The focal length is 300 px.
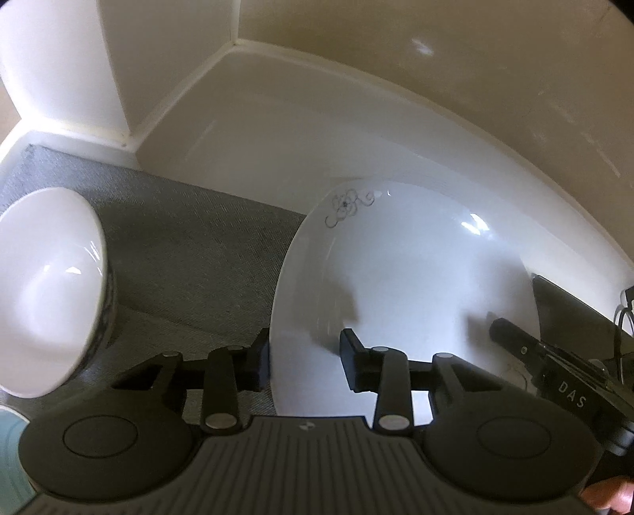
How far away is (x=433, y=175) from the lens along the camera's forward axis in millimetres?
264

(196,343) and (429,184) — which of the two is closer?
(196,343)

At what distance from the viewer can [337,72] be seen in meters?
0.28

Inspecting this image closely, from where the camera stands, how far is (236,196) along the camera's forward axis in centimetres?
20.4

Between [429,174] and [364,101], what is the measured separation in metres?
0.10

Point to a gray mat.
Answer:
(190, 246)

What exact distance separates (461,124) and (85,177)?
380 millimetres

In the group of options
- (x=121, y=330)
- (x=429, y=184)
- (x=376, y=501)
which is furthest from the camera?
(x=429, y=184)

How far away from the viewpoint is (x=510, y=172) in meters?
0.29

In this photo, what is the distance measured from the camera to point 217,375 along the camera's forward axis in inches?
3.23

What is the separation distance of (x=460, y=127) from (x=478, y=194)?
8.5 centimetres

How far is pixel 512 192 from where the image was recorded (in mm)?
289

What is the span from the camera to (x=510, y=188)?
0.29 metres

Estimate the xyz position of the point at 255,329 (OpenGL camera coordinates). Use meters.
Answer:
(-0.035, -0.039, -0.178)

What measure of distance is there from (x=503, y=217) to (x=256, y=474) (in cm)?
33.5

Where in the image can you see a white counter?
(277, 131)

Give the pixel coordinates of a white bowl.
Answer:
[48,289]

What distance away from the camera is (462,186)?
270mm

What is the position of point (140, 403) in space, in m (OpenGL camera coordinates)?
(-0.042, -0.034, -0.058)

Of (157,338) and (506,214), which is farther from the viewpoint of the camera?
(506,214)
